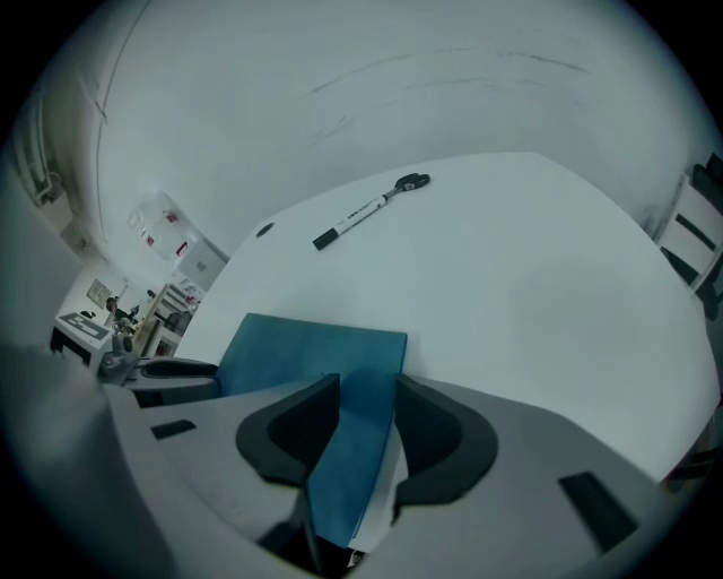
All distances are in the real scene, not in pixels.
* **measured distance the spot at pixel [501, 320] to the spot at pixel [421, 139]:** 24.8 inches
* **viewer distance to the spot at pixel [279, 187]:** 25.0 inches
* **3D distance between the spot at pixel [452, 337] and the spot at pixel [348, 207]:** 11.9 inches
